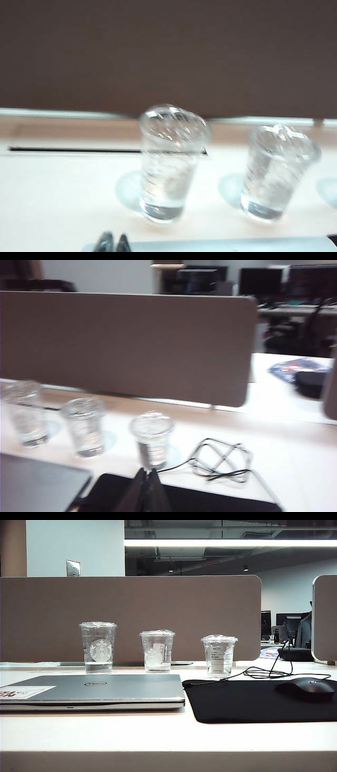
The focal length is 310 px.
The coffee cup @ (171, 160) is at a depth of 38.5 cm.
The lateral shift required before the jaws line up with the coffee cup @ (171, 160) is 3.8 cm to the right.
